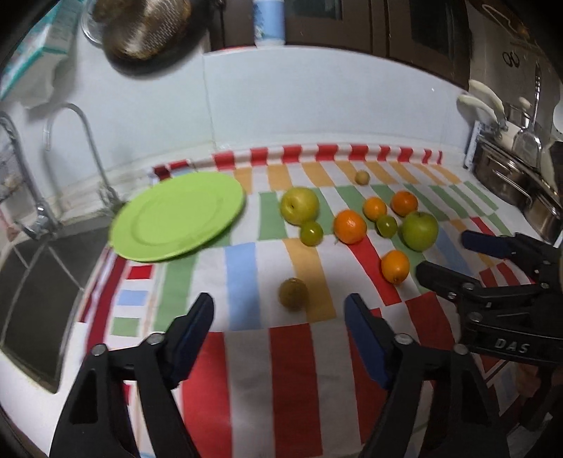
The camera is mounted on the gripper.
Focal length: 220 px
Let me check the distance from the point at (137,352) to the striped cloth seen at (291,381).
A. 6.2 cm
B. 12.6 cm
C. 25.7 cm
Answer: B. 12.6 cm
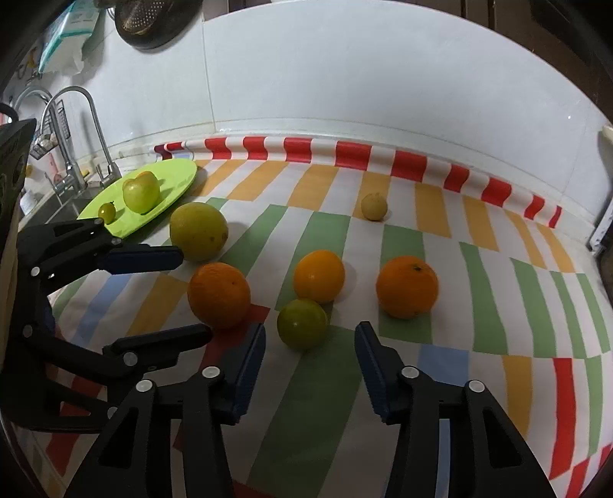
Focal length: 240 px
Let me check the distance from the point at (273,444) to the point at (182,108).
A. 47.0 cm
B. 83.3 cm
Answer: A. 47.0 cm
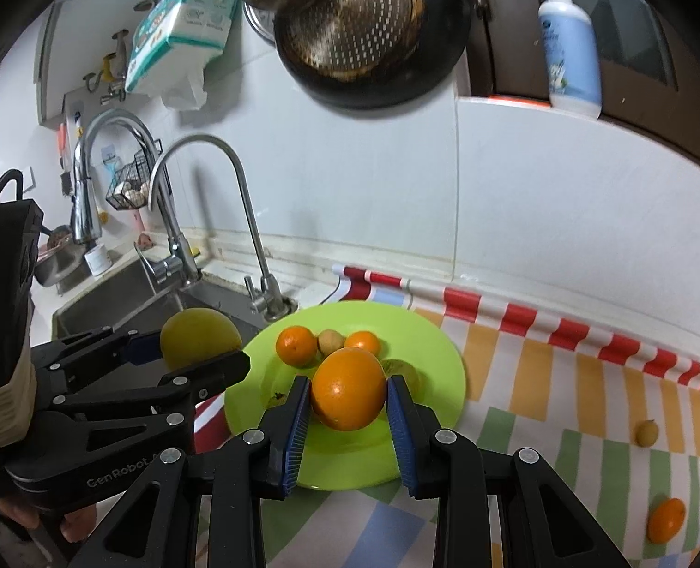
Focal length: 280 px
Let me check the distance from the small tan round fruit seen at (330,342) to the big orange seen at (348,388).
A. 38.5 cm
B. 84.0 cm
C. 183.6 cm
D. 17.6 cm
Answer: D. 17.6 cm
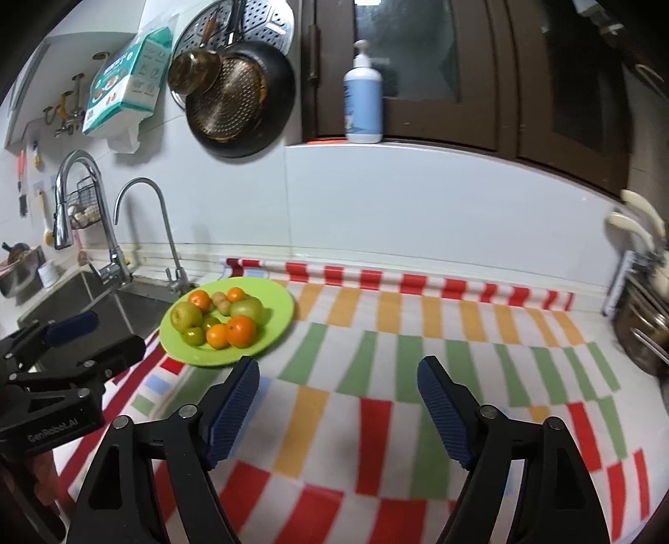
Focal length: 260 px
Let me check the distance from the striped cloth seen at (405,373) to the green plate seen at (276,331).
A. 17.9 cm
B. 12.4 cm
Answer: A. 17.9 cm
